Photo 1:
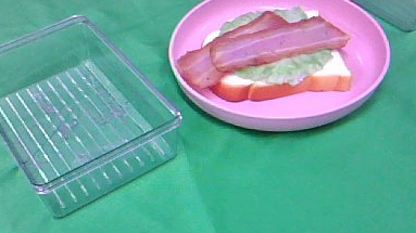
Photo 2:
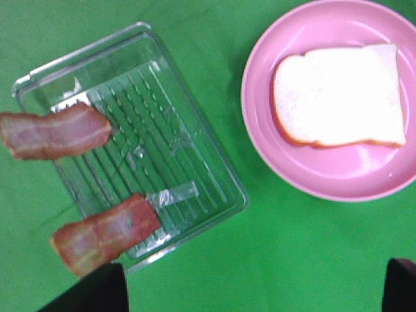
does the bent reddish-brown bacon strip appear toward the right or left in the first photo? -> right
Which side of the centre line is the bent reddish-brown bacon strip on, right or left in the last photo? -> left
